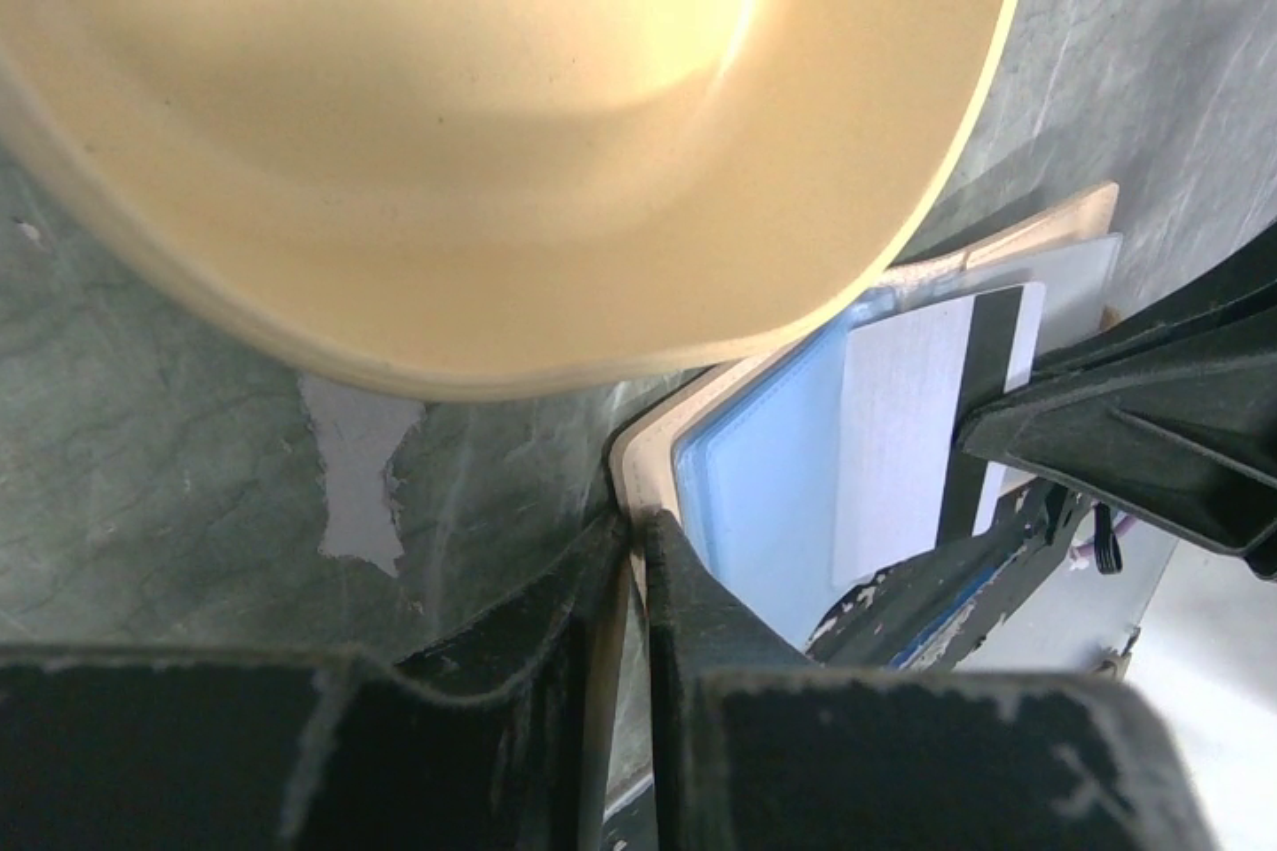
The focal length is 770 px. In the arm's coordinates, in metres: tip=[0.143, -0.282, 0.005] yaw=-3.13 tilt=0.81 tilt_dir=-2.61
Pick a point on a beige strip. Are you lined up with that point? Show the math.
Beige strip: at (630, 488)
Going straight down, the gripper lands at: (619, 512)
Gap right in the image ~ 0.000 m
Gap up in the image ~ 0.008 m
Image right, in the arm's axes = (cos(yaw), sin(yaw)) = (cos(-3.13), sin(-3.13)) = (-1.000, -0.012)
Image up, in the arm's axes = (-sin(yaw), cos(yaw)) = (0.012, -1.000)
Move = gap right * image right + gap up * image up = 0.000 * (-1.000, -0.012) + 0.008 * (0.012, -1.000) = (0.000, -0.008) m
Target = tip + move = (0.143, -0.282) + (0.000, -0.008) = (0.143, -0.290) m
Length of the move = sqrt(0.000**2 + (-0.008)**2) = 0.008 m
Lined up (within 0.02 m)? 0.008 < 0.02, so yes
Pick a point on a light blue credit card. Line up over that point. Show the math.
Light blue credit card: at (763, 506)
Going straight down, the gripper lands at: (619, 512)
Gap right in the image ~ 0.035 m
Gap up in the image ~ -0.010 m
Image right, in the arm's axes = (cos(yaw), sin(yaw)) = (cos(-3.13), sin(-3.13)) = (-1.000, -0.012)
Image up, in the arm's axes = (-sin(yaw), cos(yaw)) = (0.012, -1.000)
Move = gap right * image right + gap up * image up = 0.035 * (-1.000, -0.012) + (-0.010) * (0.012, -1.000) = (-0.035, 0.010) m
Target = tip + move = (0.143, -0.282) + (-0.035, 0.010) = (0.108, -0.272) m
Length of the move = sqrt((-0.035)**2 + 0.010**2) = 0.036 m
Lined up before the move (within 0.02 m)? 0.036 >= 0.02, so no
